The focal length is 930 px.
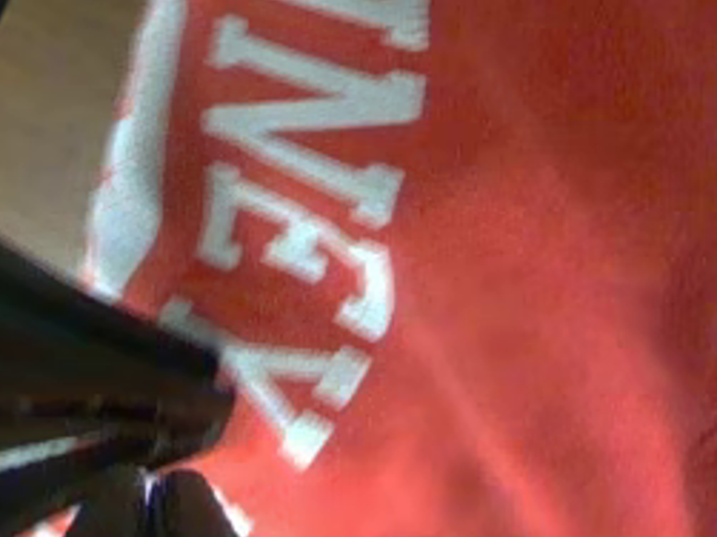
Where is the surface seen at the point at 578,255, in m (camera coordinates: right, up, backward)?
(0.030, 0.002, -0.144)

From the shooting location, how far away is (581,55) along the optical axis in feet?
0.459

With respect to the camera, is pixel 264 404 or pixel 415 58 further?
pixel 264 404

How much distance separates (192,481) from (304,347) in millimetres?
81

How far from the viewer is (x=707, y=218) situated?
0.136 metres

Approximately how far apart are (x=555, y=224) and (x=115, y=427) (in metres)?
0.075

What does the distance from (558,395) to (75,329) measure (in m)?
0.074

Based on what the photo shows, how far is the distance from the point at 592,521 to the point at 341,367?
0.146ft

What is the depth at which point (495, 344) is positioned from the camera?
0.152 meters

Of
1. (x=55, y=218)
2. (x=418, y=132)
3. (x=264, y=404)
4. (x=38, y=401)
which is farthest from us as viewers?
(x=55, y=218)

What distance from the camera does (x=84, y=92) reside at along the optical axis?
229 millimetres

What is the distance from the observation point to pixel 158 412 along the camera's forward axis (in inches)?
6.02

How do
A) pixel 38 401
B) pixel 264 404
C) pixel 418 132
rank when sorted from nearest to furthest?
pixel 38 401, pixel 418 132, pixel 264 404

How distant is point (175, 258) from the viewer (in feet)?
0.599

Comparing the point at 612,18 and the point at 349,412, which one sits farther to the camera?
the point at 349,412

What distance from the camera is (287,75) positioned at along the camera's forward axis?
16.0 centimetres

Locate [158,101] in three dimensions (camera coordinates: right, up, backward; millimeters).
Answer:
(-39, 33, -179)

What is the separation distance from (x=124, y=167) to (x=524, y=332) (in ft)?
0.288

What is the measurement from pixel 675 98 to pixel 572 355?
39 millimetres

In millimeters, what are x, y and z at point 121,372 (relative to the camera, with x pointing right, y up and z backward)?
(-38, -17, -148)

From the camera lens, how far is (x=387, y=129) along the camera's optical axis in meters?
0.152

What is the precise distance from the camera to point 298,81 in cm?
15.9

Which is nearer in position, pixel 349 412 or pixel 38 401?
pixel 38 401
